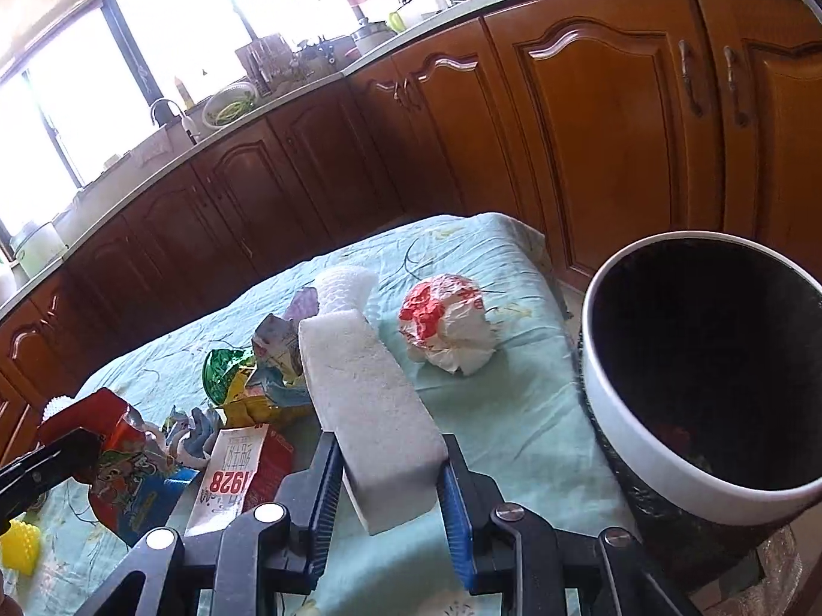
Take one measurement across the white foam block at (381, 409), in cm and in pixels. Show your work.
Actual span ≈ 3.0 cm
Opposite edges: (330, 430), (417, 396)
Apparent span = √((417 - 330)² + (430 - 396)²) = 93 px
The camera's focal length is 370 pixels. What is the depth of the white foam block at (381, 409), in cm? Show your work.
Depth = focal length · actual span / apparent span = 370 · 3.0 / 93 = 11.9 cm
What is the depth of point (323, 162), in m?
1.369
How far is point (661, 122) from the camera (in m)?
0.357
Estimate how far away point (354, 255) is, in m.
0.432
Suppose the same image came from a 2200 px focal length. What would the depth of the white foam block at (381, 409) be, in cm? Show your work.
Depth = focal length · actual span / apparent span = 2200 · 3.0 / 93 = 71.0 cm
